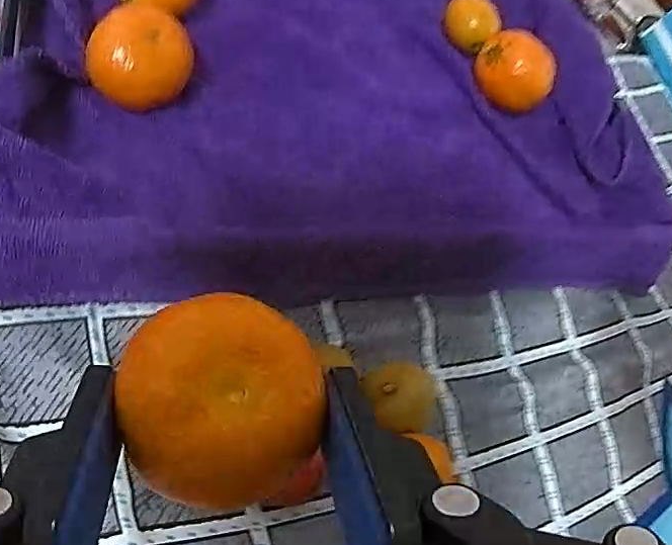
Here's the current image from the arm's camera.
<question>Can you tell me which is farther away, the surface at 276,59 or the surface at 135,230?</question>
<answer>The surface at 276,59</answer>
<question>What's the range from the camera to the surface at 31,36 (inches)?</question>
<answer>7.8 in</answer>
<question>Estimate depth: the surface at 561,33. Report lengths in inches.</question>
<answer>14.1 in</answer>
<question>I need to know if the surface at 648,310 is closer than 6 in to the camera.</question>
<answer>No</answer>
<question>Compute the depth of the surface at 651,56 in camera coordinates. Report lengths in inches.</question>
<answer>16.9 in</answer>
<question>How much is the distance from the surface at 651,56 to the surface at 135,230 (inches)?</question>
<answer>17.0 in</answer>
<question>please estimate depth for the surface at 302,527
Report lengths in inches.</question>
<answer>7.6 in</answer>
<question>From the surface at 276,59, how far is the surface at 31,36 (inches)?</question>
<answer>4.5 in</answer>
